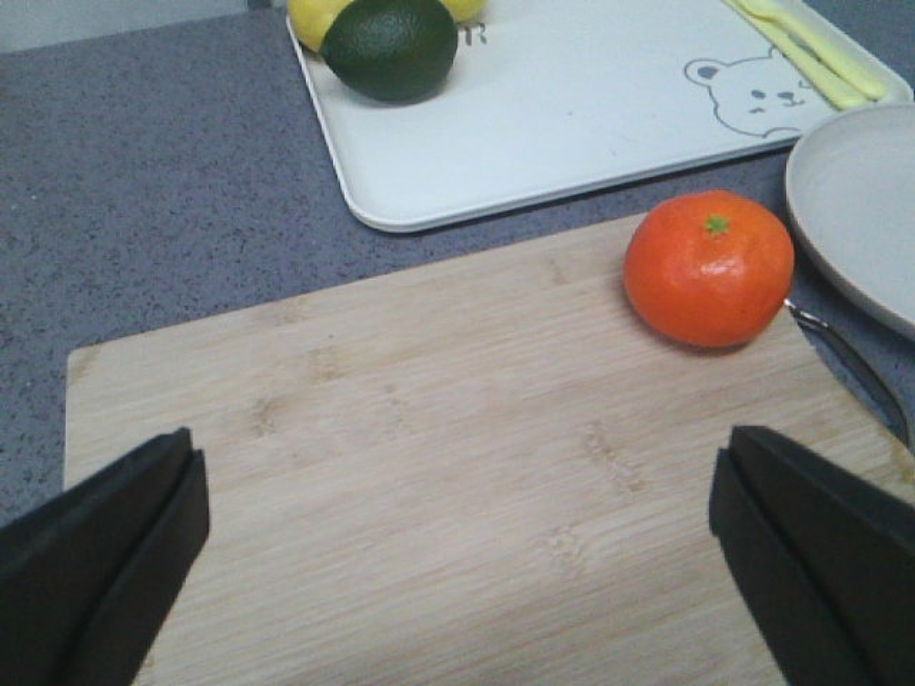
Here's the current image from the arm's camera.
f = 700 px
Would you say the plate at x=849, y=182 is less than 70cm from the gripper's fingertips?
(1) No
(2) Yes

(2) Yes

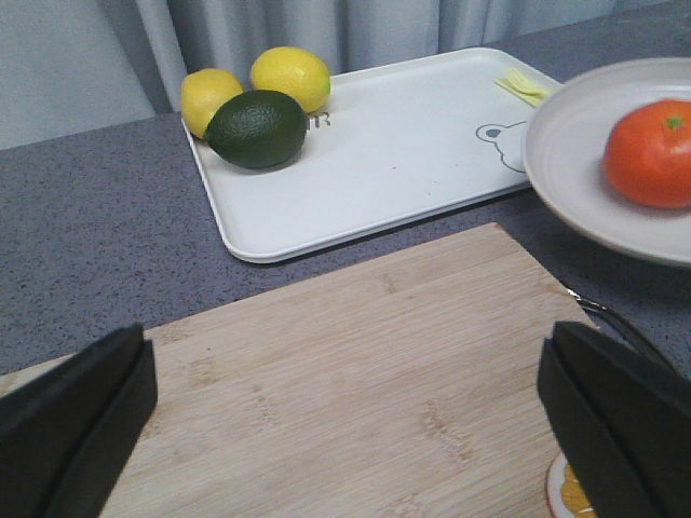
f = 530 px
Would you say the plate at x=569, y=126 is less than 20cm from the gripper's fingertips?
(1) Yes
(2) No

(2) No

